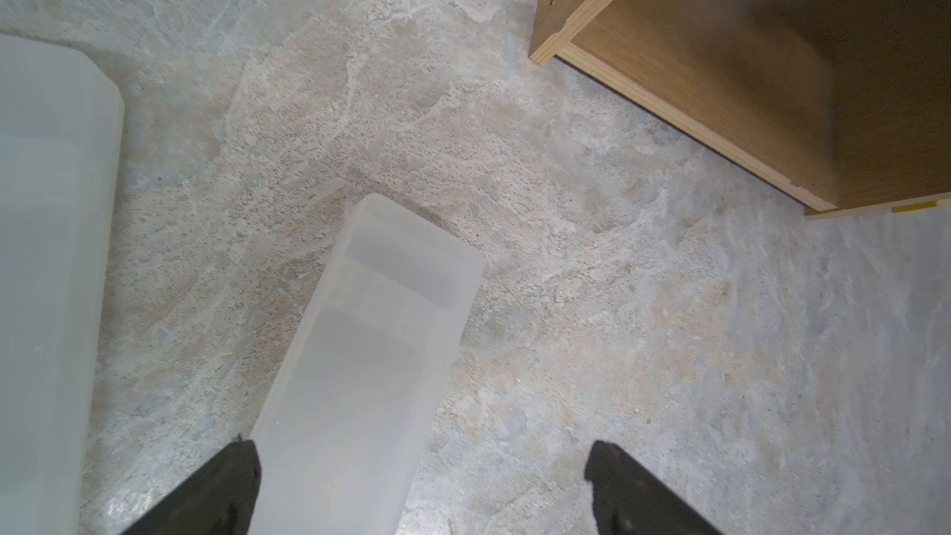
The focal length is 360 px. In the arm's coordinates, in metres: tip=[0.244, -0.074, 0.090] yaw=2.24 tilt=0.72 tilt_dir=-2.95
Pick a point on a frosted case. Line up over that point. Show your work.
Frosted case: pixel (370, 360)
Spot straight below the gripper: (375, 396)
Error right in the image ≈ -0.002 m
Error up in the image ≈ 0.015 m
Image right, in the arm's axes = (cos(yaw), sin(yaw)) = (cos(2.24), sin(2.24)) = (-0.620, 0.784)
Image up, in the arm's axes = (-sin(yaw), cos(yaw)) = (-0.784, -0.620)
Move = error right * image right + error up * image up = -0.002 * (-0.620, 0.784) + 0.015 * (-0.784, -0.620) = (-0.011, -0.011) m
New position = tip + move = (0.244, -0.074) + (-0.011, -0.011) = (0.233, -0.085) m
Length of the move = sqrt((-0.011)^2 + (-0.011)^2) = 0.016 m
Already lined up (within 0.02 m)? 0.016 < 0.02, so yes
